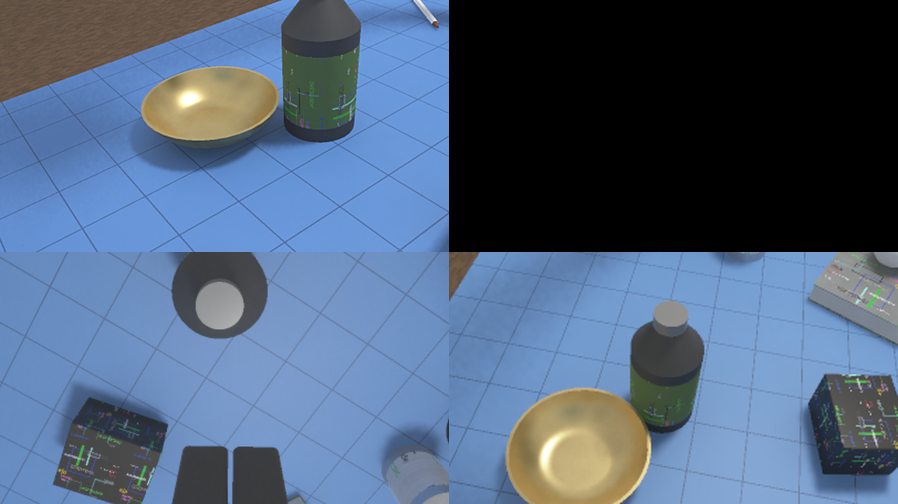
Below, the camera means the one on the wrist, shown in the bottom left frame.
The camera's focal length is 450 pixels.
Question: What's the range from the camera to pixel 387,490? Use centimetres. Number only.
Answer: 50.7

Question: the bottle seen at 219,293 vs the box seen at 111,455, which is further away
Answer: box

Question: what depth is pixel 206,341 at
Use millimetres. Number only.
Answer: 442

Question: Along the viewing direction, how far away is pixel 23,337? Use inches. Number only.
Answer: 17.3

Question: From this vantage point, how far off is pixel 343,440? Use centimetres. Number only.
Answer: 48.4

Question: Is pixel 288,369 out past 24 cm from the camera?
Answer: Yes.

